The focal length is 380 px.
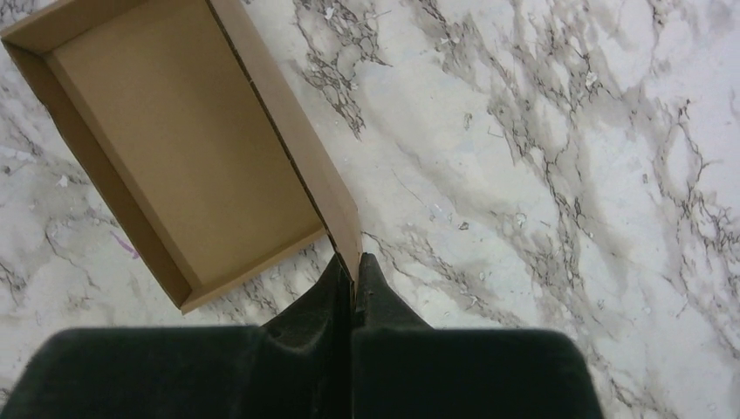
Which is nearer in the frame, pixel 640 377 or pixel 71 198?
pixel 71 198

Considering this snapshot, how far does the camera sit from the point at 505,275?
11.53 inches

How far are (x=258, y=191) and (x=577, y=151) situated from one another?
244mm

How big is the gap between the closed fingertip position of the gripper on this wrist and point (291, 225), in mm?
137

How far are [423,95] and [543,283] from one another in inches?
6.77

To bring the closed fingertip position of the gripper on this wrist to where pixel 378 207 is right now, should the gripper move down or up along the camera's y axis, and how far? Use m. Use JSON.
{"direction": "up", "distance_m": 0.022}

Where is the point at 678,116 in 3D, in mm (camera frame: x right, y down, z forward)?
(244, -76, 298)

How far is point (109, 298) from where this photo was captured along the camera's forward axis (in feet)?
0.89

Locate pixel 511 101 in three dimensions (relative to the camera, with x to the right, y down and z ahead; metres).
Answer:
(0.106, -0.083, 0.286)

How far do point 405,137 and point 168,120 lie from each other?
0.17 m

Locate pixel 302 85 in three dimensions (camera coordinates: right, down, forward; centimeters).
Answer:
(-5.1, -9.1, 27.3)

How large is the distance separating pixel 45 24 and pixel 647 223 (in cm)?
44.4

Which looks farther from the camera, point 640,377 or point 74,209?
point 640,377

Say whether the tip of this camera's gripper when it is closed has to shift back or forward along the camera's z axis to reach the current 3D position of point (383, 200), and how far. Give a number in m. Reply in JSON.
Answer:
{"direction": "forward", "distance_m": 0.133}

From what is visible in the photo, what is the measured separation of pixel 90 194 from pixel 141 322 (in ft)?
0.32

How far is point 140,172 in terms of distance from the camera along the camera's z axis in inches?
10.44

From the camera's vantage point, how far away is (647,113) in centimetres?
29.6

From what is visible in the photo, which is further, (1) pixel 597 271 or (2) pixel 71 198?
(1) pixel 597 271

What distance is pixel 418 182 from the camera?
11.17 inches

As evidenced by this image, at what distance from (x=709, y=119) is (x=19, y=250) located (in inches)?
20.83

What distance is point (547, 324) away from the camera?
0.30m

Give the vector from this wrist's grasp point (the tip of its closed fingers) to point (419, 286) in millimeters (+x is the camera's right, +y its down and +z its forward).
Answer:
(41, 38, 139)

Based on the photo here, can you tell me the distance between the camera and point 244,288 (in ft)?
0.91

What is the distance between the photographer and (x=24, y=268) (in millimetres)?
264

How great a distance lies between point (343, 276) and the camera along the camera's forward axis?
0.11 metres
